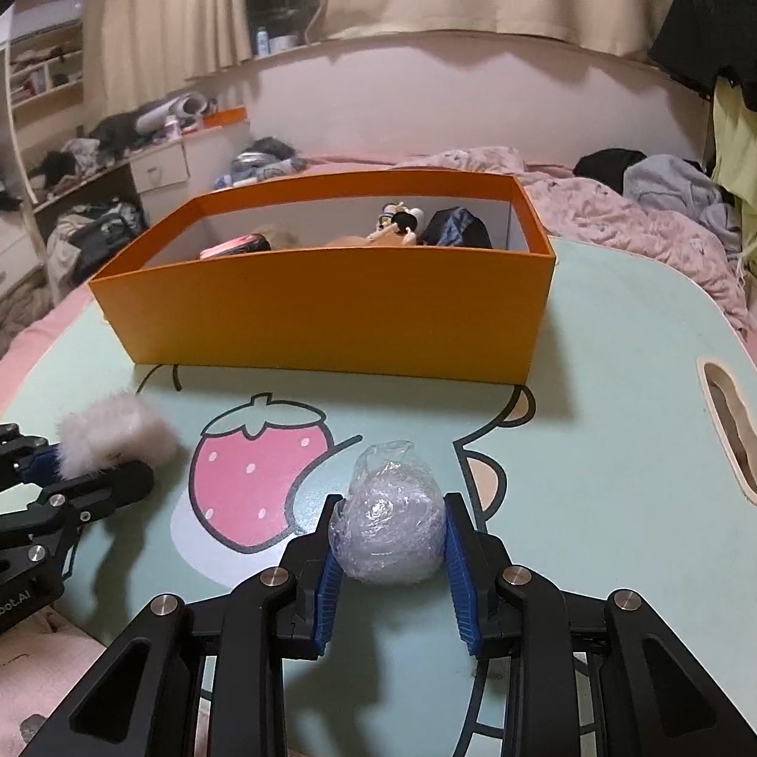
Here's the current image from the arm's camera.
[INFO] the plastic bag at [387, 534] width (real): 3.1 centimeters
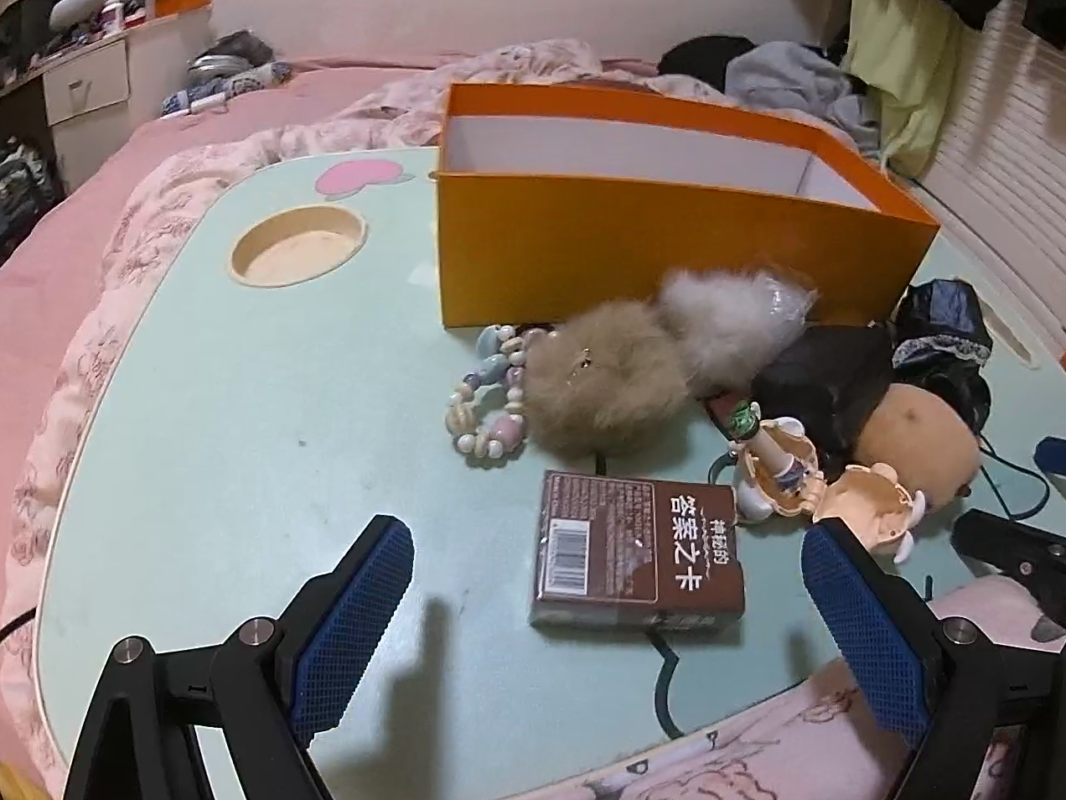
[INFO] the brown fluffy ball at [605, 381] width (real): 5.5 centimeters
